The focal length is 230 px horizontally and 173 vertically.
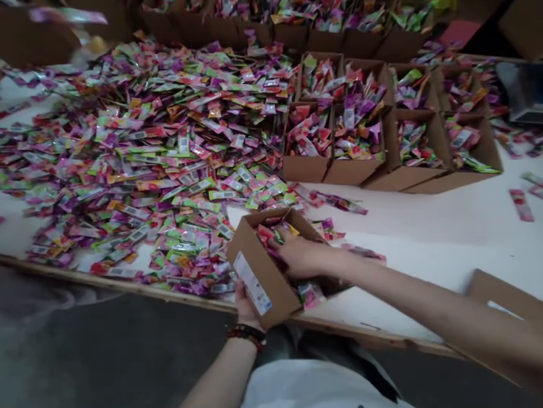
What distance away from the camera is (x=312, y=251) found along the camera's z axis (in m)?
0.313

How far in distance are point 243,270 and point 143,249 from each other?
33.6cm

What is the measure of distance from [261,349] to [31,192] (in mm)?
796

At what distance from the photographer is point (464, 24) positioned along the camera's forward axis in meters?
1.031

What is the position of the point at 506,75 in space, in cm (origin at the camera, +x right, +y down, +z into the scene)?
(75.6, -54.8, 74.8)

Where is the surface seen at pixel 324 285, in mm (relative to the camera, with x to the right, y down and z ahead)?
(72, 146, 332)

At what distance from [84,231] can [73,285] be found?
291 millimetres

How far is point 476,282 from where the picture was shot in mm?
615

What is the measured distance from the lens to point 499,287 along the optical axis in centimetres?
61.8

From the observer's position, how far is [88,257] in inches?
23.80

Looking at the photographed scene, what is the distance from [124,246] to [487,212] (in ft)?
3.247

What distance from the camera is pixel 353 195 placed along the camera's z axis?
0.667 metres

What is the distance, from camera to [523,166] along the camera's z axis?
0.723 m

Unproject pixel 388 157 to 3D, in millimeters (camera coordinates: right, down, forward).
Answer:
(253, -135, 511)

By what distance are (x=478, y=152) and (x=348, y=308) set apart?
0.574 m

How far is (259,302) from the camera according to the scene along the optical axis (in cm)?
41.6

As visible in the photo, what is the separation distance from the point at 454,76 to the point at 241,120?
575mm

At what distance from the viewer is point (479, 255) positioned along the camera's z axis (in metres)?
0.636
